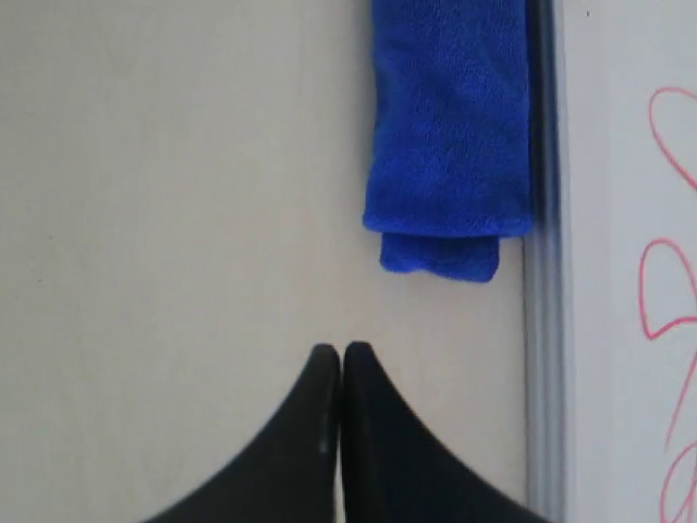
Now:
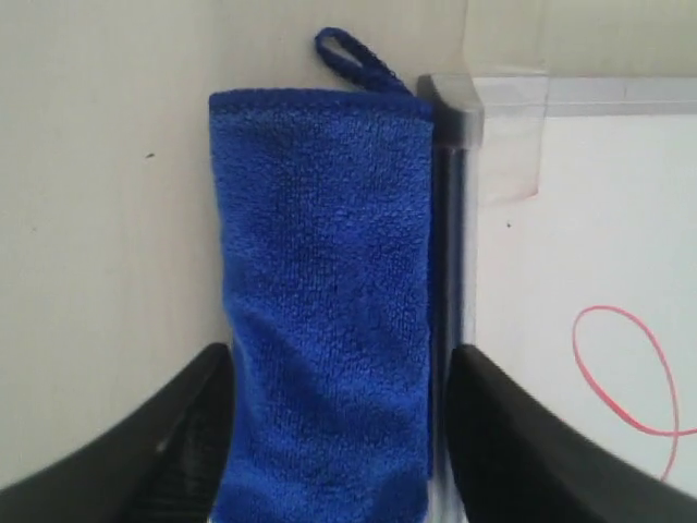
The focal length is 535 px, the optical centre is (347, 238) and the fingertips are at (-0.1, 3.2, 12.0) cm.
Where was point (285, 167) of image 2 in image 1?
out of view
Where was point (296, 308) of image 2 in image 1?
[431, 24]
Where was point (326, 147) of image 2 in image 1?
out of view
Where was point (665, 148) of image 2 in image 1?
out of view
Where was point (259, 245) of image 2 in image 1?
out of view
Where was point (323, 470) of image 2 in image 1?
[452, 148]
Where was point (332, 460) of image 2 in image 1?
[458, 141]
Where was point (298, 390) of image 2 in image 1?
[433, 89]
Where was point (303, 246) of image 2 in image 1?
out of view
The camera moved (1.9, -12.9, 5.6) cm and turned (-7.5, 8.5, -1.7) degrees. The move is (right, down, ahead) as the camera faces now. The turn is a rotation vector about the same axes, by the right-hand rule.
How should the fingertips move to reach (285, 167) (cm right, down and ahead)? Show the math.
Same point in image 1: out of view, so can't triangulate
Depth ≈ 13.9 cm
Right of the camera = (x - centre x) * depth / focal length = (285 - 347) * 13.9 / 535 = -1.6 cm
Down from the camera = (y - centre y) * depth / focal length = (167 - 238) * 13.9 / 535 = -1.8 cm
From the fingertips = (right, down, depth) - fingertips = (-1.6, -1.8, 13.9) - (-0.1, 3.2, 12.0) = (-1.5, -5.0, 1.9) cm
Between the fingers? no
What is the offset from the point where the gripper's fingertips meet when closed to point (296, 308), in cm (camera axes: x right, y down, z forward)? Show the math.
Same point in image 1: (431, 24)
Lens distortion: small
With the camera's turn undone = (431, 24) rotated by (7.5, -8.5, 1.7) degrees = (361, -57)
Parallax in y = -57 - 308 = -365 px
Pixels from centre = -57 - 238 = -295 px
Depth = (focal length * move down - pixels from centre * move ahead) / parallax = (535 * (-12.9) - (-295) * 5.6) / (-365) = (-6901.5 - (-1652)) / (-365) = -5249.5 / (-365) = 14.4 cm
Right of the camera = (x - centre x) * depth / focal length = (296 - 347) * 14.4 / 535 = -1.4 cm
Down from the camera = (y - centre y) * depth / focal length = (308 - 238) * 14.4 / 535 = 1.9 cm
From the fingertips = (right, down, depth) - fingertips = (-1.4, 1.9, 14.4) - (-0.1, 3.2, 12.0) = (-1.3, -1.3, 2.4) cm
Between the fingers? no
